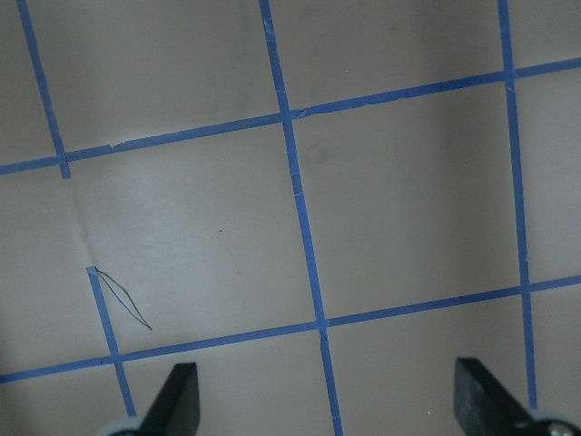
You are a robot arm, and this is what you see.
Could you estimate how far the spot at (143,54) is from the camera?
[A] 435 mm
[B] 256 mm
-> A
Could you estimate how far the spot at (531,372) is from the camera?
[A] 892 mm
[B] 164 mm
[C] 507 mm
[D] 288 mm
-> C
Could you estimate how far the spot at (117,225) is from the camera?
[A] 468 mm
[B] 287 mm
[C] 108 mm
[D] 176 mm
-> A
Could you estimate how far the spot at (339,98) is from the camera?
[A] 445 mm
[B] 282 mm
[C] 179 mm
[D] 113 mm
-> A
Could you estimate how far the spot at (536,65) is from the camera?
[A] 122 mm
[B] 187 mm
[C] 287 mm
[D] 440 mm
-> D
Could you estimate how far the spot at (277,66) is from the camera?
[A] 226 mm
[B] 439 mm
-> B
